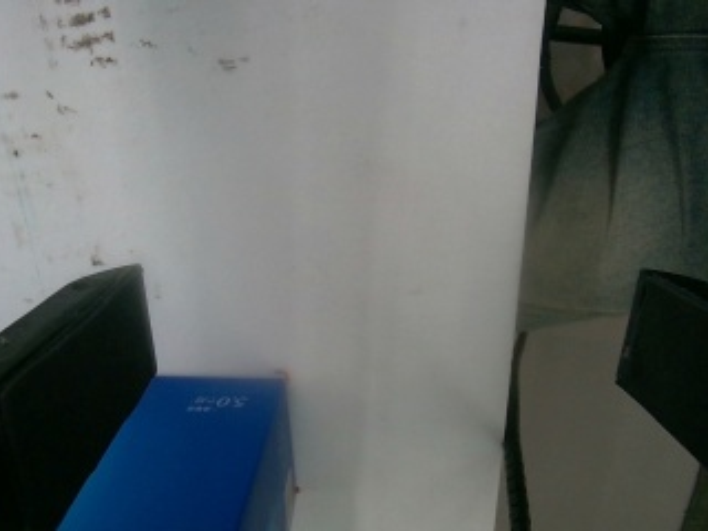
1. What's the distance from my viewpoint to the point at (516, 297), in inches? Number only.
11.4
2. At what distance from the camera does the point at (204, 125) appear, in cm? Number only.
26.3
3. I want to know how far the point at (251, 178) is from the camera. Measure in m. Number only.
0.272
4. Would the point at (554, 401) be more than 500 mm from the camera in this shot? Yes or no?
yes
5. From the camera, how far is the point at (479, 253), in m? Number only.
0.282
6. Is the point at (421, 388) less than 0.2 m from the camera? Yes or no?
no
